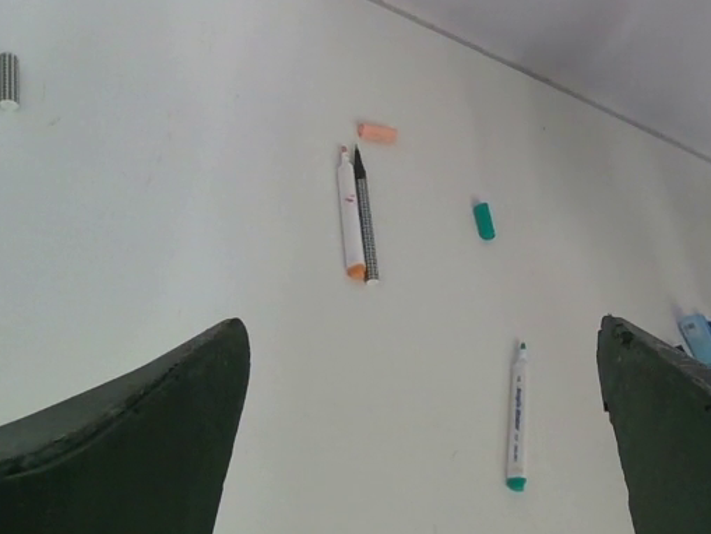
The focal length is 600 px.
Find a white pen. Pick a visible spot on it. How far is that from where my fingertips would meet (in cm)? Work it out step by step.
Where the fingertips would meet: pixel (422, 333), depth ≈ 14.9 cm
White pen: pixel (514, 473), depth ≈ 40.1 cm
Forward = object depth − fingertip depth = 40.1 − 14.9 = 25.2 cm
Right of the fingertips ≈ 5.9 cm
Down from the fingertips ≈ 12.3 cm
Distance = √(forward² + right² + down²) = √(25.2² + 5.9² + 12.3²) = 28.7 cm
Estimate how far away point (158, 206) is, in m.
0.36
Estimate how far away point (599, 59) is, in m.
0.69
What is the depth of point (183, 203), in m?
0.37
